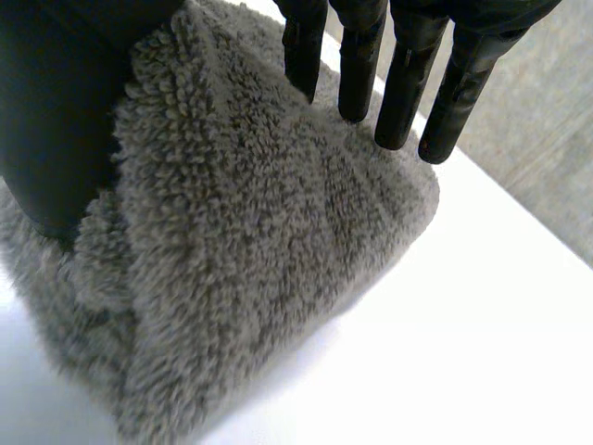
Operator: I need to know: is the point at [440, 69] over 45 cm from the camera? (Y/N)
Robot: Y
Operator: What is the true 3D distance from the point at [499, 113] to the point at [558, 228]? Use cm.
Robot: 20.3 cm
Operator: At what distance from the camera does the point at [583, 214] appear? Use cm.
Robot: 52.3 cm
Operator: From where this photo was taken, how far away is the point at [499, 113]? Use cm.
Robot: 59.5 cm
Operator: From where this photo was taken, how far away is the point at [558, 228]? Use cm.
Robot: 54.5 cm
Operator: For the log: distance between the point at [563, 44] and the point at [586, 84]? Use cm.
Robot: 7.1 cm
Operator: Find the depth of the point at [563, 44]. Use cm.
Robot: 53.2 cm
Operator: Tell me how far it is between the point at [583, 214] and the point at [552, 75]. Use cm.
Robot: 21.2 cm
